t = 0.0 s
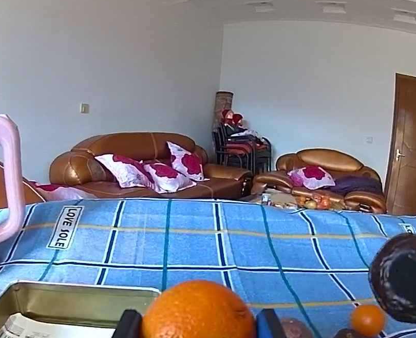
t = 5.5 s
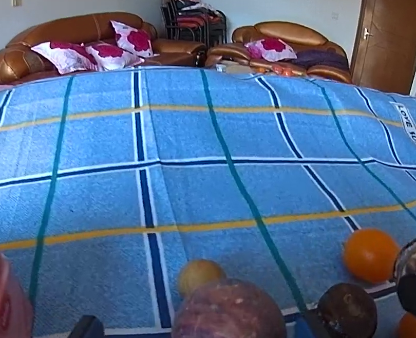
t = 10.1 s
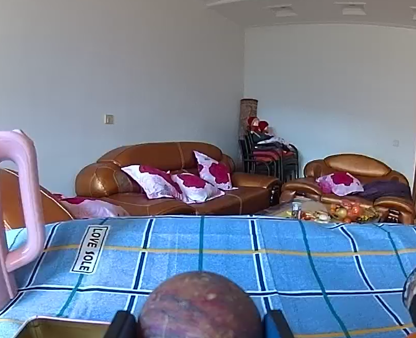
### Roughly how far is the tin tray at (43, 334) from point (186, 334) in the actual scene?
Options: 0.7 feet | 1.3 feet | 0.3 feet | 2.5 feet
0.7 feet

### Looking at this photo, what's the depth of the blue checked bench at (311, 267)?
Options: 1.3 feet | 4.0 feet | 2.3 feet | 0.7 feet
1.3 feet

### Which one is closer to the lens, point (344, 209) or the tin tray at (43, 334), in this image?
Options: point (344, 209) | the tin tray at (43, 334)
the tin tray at (43, 334)

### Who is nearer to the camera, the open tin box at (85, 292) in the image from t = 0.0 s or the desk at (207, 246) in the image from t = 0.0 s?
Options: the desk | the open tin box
the open tin box

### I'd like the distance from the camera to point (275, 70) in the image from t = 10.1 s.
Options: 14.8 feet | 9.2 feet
14.8 feet

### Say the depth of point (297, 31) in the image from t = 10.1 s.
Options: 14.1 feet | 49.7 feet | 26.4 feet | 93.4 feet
14.1 feet

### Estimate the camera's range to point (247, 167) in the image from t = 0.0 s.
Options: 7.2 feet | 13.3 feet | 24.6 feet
13.3 feet

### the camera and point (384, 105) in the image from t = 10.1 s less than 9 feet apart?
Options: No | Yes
No

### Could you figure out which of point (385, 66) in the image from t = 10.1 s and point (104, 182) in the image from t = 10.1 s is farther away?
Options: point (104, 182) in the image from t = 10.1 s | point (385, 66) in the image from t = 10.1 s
point (385, 66) in the image from t = 10.1 s

